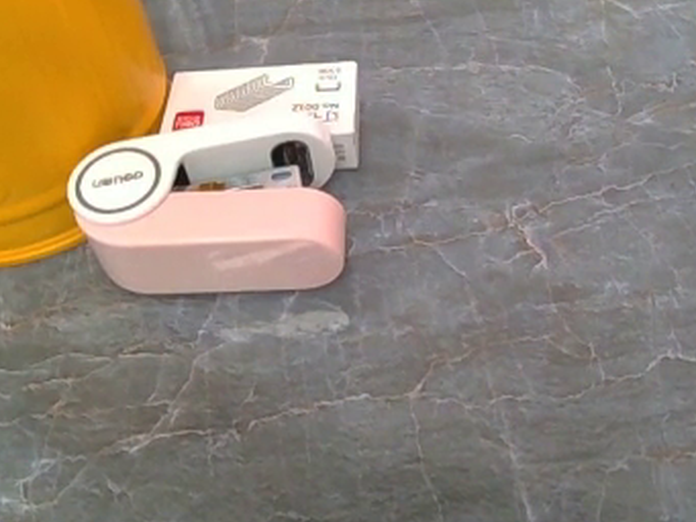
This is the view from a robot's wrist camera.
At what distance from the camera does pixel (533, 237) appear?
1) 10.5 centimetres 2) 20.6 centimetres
2)

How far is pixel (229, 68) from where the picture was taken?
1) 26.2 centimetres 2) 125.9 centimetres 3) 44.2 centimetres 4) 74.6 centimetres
1)

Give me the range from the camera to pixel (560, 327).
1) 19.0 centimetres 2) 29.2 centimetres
1)

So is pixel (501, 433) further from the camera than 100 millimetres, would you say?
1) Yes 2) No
1)

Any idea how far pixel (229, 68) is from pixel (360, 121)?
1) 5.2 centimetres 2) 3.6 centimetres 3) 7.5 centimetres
1)

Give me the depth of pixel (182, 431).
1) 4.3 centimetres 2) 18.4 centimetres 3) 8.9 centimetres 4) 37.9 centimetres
2)

